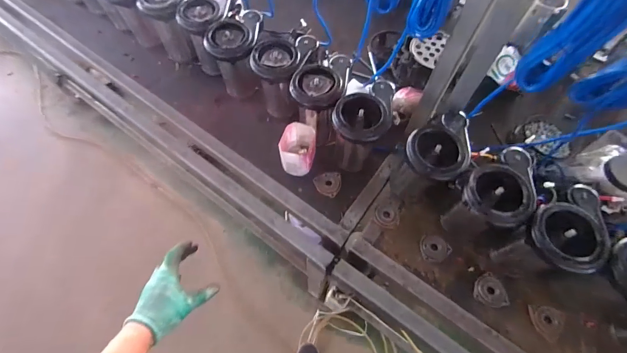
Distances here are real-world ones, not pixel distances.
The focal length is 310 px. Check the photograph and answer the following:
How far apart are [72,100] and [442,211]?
209.1 cm

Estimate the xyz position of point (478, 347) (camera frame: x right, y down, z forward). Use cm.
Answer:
(33.0, 34.1, 61.0)

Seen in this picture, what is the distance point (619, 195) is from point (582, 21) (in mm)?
448

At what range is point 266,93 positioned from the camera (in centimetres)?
81.5

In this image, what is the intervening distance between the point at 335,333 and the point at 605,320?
911mm

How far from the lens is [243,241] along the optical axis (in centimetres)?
140.6

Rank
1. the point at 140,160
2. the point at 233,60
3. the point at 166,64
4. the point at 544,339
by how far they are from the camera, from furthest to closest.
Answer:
1. the point at 140,160
2. the point at 166,64
3. the point at 233,60
4. the point at 544,339

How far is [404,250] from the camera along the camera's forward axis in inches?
27.27

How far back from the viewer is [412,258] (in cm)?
68.3

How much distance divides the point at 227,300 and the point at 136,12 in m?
1.105

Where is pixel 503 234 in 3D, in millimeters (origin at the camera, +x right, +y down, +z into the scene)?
(413, 127, 665)

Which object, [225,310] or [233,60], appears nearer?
[233,60]

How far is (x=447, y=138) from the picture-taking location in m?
0.606

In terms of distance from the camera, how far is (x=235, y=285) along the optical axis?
1.343 m

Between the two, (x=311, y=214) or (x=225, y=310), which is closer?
(x=311, y=214)

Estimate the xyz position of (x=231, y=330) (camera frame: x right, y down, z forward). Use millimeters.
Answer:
(-345, 647, 1284)

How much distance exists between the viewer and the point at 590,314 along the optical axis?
2.060 feet

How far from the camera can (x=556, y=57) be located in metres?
0.428

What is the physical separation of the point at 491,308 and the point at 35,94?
8.137ft

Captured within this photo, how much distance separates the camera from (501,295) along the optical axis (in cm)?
63.2

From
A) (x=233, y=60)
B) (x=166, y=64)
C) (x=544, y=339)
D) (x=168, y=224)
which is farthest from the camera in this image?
(x=168, y=224)

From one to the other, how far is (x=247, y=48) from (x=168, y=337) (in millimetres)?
1107

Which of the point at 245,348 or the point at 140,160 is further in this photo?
the point at 140,160
